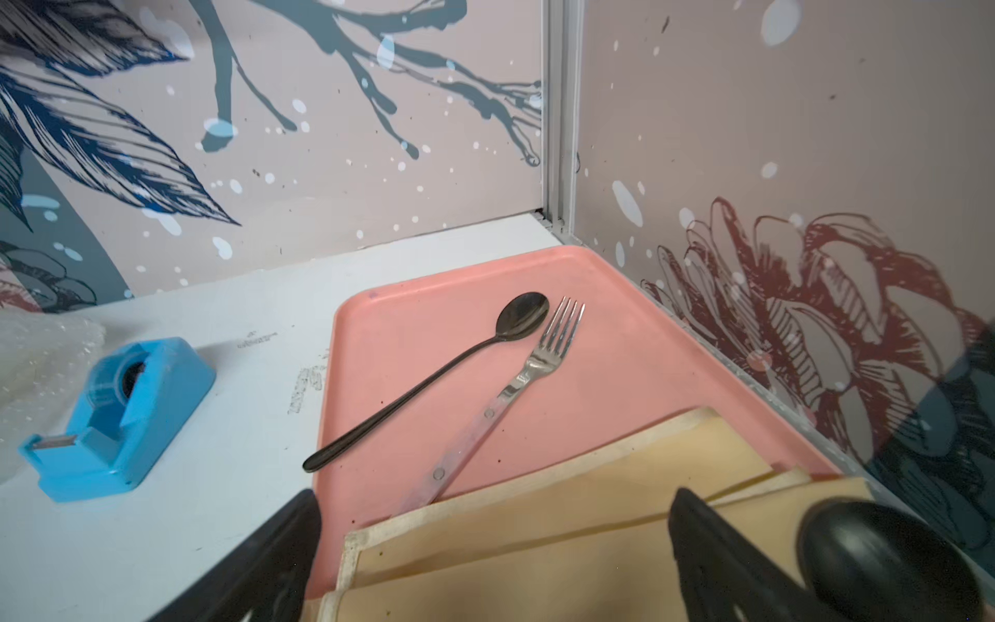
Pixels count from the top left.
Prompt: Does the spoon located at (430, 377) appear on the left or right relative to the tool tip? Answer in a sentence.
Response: In this image, the spoon located at (430, 377) sits on the gripper's left.

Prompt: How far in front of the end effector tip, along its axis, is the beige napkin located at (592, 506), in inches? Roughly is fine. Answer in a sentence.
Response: The forward distance from the fingertips along the gripper's pointing direction to the beige napkin located at (592, 506) is 2 inches.

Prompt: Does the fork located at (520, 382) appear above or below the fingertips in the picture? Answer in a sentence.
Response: The fork located at (520, 382) appears above the fingertips in the picture.

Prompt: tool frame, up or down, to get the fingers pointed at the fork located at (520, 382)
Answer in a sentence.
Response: For pointing at the fork located at (520, 382), the required vertical shift in the gripper's frame is down.

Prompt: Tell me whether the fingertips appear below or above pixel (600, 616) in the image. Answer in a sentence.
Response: In the image, the fingertips are above pixel (600, 616).

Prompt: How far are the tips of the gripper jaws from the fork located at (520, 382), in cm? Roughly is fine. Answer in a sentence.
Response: Distance from the claw tips to the fork located at (520, 382) is estimated at 16 centimeters.

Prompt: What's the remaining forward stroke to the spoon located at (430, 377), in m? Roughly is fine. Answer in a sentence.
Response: Ignoring sideways offset, the spoon located at (430, 377) is ahead of the fingertips along the gripper's axis by 0.15 meters.

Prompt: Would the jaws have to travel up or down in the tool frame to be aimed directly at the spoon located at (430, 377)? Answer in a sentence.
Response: For pointing at the spoon located at (430, 377), the required vertical shift in the gripper's frame is down.

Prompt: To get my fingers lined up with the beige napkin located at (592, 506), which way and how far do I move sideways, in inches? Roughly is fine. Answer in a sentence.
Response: To line the gripper up with the beige napkin located at (592, 506), it needs to move 2 inches right.

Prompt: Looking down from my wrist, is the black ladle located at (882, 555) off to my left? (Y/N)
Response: N

